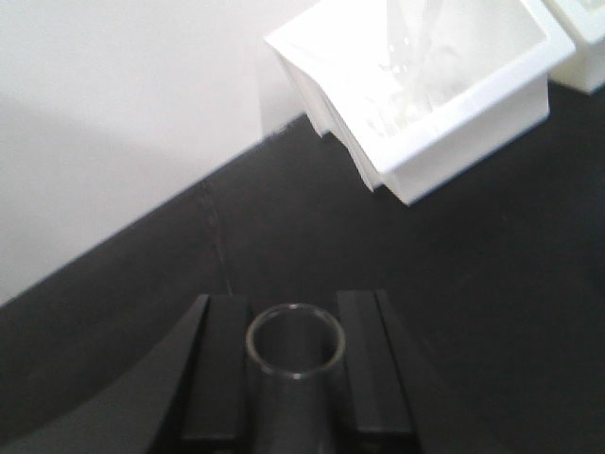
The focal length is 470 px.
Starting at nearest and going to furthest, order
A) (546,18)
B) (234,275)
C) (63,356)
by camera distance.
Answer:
(546,18) < (234,275) < (63,356)

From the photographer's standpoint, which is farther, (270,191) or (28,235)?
(28,235)

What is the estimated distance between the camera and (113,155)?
0.544 meters

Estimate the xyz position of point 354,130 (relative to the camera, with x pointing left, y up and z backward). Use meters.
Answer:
(-0.041, 0.055, -0.324)

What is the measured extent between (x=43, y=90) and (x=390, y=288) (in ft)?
1.367

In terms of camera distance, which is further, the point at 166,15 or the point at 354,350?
the point at 166,15

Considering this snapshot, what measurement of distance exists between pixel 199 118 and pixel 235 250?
18.1 cm

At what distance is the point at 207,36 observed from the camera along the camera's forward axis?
1.676 ft

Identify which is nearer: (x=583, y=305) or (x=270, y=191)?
(x=583, y=305)

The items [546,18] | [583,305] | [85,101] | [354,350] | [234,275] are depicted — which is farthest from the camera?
[85,101]

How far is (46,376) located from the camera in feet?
1.522

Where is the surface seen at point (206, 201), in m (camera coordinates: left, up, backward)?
(0.112, 0.010, -0.576)

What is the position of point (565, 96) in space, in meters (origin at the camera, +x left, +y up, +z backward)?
(-0.219, 0.093, -0.381)

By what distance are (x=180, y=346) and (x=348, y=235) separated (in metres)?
0.312

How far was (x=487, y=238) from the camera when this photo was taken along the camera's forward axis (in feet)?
1.046

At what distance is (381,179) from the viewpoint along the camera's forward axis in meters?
0.381

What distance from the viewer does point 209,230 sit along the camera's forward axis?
520 mm

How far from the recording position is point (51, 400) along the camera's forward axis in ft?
1.413

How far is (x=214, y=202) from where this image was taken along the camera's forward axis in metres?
0.565

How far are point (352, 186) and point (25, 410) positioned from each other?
14.78 inches

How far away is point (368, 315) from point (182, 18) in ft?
1.555

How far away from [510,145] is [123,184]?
42.8 cm

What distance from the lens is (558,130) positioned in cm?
35.9
